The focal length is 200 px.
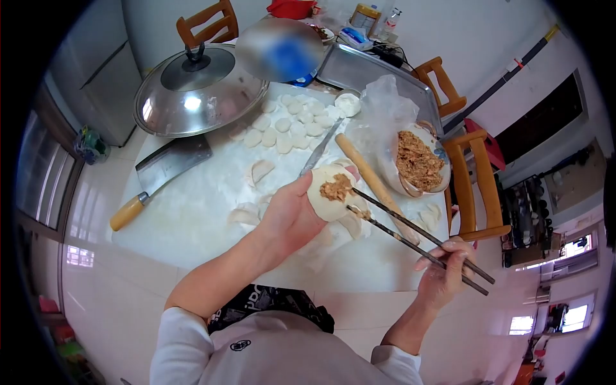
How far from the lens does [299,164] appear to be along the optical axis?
14.68 inches

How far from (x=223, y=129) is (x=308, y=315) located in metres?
0.509

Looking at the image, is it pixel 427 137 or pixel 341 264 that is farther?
pixel 427 137

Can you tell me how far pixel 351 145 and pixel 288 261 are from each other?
256 mm

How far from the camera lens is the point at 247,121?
14.74 inches

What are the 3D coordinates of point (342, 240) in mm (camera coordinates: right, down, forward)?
(43, 69, 354)

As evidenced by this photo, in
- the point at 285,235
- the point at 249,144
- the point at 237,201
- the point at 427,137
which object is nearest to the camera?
the point at 285,235

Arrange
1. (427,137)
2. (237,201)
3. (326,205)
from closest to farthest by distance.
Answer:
(326,205) < (237,201) < (427,137)

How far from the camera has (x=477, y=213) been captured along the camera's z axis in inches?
52.07

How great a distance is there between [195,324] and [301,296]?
1.242ft

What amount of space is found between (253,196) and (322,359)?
0.953 feet

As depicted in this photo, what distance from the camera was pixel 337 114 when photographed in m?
0.445

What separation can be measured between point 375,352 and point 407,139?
478mm

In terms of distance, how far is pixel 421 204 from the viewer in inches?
16.86

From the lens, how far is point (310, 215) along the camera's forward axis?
0.257 metres

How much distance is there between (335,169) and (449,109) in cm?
78.1

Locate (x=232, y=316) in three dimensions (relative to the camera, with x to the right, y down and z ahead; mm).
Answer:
(-222, 290, 410)

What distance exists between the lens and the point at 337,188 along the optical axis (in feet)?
0.834

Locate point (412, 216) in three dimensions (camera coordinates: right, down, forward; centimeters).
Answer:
(21.3, 3.1, 41.2)

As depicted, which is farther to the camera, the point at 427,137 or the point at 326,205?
the point at 427,137

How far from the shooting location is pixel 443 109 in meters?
0.685

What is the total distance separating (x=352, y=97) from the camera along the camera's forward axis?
0.440 m
